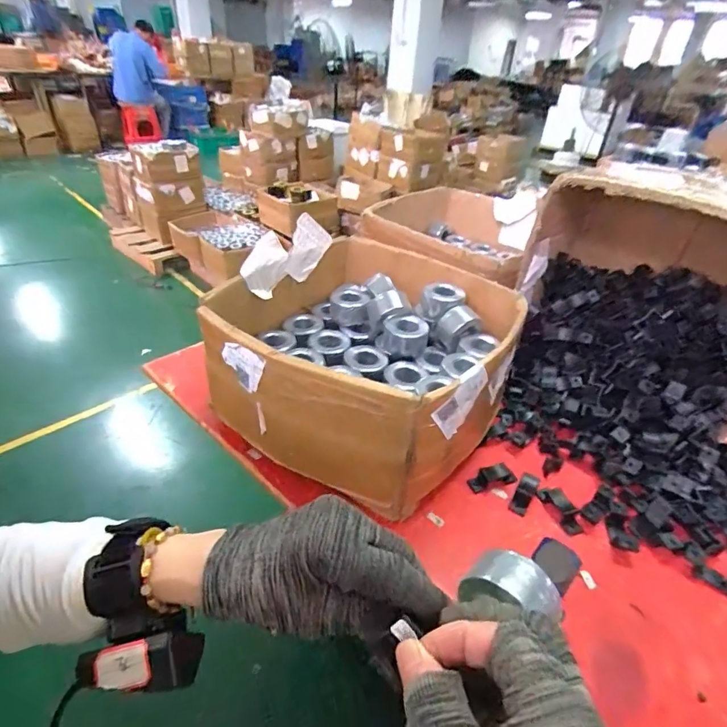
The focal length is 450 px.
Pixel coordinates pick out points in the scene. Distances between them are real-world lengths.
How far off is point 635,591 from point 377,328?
45.0 cm

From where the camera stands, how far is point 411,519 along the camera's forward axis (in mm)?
509

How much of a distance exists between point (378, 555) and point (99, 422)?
1.888m

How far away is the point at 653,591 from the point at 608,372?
11.56 inches

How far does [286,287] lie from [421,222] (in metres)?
0.548

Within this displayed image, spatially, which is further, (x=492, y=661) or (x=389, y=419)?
(x=389, y=419)

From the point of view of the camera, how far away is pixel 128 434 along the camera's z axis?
72.24 inches

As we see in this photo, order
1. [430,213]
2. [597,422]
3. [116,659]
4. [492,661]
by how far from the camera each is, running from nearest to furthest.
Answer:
[492,661], [116,659], [597,422], [430,213]

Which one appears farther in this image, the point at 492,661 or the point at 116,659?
the point at 116,659

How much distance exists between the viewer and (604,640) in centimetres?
41.7

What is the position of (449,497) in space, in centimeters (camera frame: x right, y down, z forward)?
(10.3, 16.2, 54.3)

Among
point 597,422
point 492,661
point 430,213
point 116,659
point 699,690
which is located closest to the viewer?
point 492,661

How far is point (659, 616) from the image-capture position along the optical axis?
441mm

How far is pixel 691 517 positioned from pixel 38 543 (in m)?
0.630

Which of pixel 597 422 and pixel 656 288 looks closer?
pixel 597 422

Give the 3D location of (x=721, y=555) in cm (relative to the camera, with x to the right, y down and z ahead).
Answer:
(40.2, 21.6, 50.4)

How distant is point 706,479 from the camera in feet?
1.783

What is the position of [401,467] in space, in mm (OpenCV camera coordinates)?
(39, 106, 460)

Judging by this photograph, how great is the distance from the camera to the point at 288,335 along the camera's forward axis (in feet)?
2.205

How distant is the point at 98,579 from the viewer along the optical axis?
269mm

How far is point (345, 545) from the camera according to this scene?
238mm

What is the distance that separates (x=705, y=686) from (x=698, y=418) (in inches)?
12.50

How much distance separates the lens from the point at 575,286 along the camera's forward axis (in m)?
0.735
